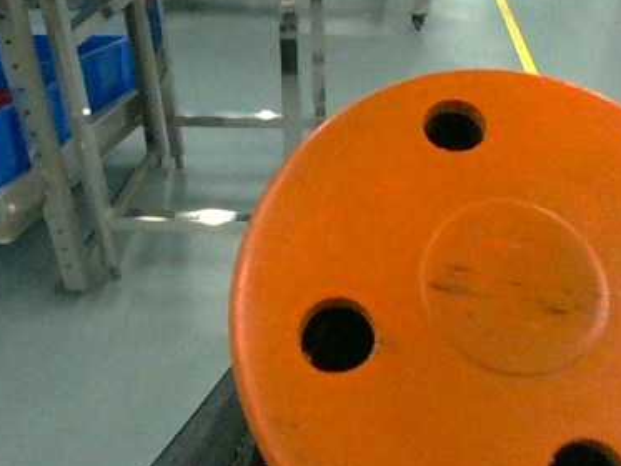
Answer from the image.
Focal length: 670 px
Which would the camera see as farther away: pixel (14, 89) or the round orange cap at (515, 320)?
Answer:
Pixel (14, 89).
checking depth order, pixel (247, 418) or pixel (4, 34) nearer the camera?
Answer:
Pixel (247, 418).
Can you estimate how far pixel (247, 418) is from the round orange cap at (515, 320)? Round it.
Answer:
3 centimetres.
